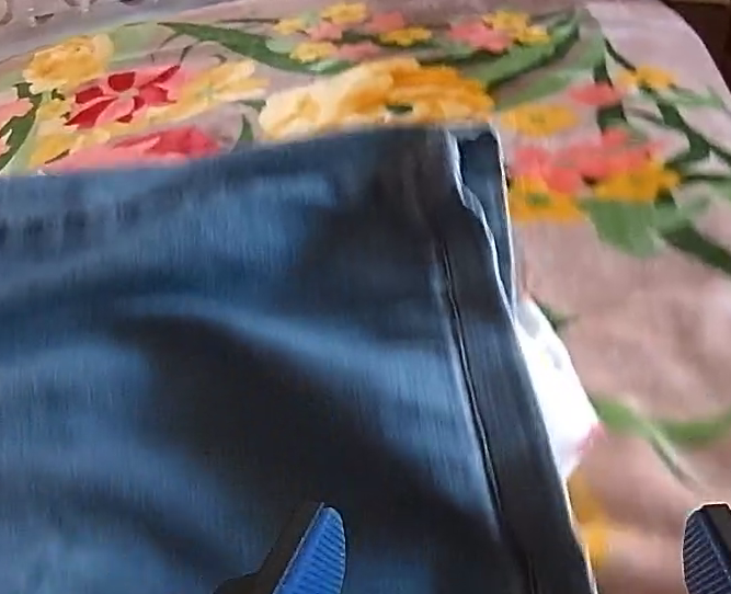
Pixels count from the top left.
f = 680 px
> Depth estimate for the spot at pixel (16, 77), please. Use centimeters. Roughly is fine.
122 cm
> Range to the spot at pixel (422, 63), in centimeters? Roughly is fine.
99 cm
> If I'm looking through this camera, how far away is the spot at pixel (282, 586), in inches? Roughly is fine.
3 in
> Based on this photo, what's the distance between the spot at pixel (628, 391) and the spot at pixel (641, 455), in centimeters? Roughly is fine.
7 cm
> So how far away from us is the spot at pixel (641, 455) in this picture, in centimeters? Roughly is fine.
41 cm
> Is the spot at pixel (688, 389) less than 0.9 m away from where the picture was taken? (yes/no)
yes
